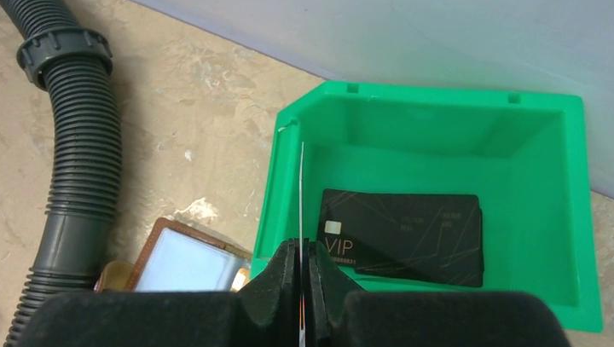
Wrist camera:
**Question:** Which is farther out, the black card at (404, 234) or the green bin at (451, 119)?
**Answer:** the black card

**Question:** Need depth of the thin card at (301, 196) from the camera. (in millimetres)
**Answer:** 240 millimetres

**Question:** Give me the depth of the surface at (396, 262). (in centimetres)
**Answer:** 25.5 centimetres

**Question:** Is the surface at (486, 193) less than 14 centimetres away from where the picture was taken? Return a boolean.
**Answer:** false

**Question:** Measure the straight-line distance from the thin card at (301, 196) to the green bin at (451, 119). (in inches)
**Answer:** 4.1 inches

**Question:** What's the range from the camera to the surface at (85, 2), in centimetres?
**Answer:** 36.9 centimetres

